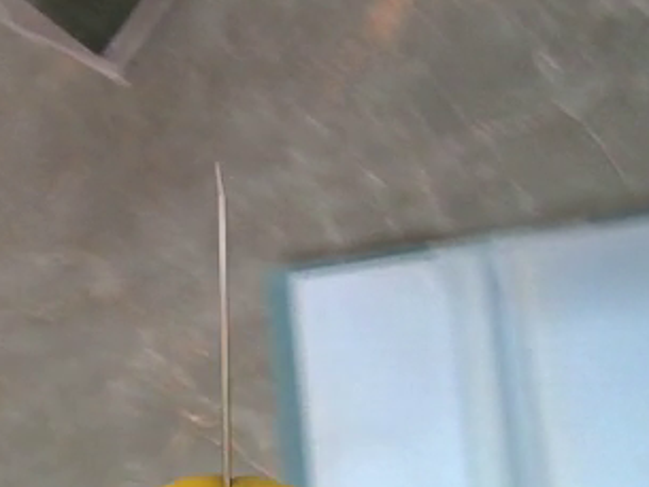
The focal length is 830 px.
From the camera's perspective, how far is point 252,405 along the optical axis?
10.59 inches

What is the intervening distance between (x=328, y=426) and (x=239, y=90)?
0.114 m

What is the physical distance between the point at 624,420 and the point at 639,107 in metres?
0.069

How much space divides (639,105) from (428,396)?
86 mm

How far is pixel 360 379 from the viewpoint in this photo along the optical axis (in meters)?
0.231

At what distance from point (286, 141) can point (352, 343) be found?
70 millimetres

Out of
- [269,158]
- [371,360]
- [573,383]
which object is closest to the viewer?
[573,383]

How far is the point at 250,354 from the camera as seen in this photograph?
0.270 metres

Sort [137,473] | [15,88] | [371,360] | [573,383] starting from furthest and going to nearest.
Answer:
[15,88] > [137,473] > [371,360] > [573,383]

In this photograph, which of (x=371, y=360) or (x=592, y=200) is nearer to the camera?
(x=592, y=200)

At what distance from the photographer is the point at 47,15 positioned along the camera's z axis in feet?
0.954

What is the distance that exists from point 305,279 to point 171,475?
0.099 metres

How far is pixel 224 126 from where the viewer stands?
0.281m

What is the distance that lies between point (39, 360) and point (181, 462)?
99 mm

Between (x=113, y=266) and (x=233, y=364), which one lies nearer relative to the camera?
(x=233, y=364)

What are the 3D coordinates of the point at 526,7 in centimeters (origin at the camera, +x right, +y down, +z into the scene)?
(5.0, -5.9, 21.1)

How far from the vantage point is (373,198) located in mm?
241

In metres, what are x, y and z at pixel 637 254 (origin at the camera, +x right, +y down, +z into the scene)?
(0.066, 0.002, 0.186)

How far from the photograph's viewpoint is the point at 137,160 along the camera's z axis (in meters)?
0.311

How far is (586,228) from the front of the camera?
0.199 metres

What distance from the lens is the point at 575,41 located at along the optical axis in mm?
203

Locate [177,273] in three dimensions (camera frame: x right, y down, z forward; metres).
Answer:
(-0.053, 0.011, 0.294)
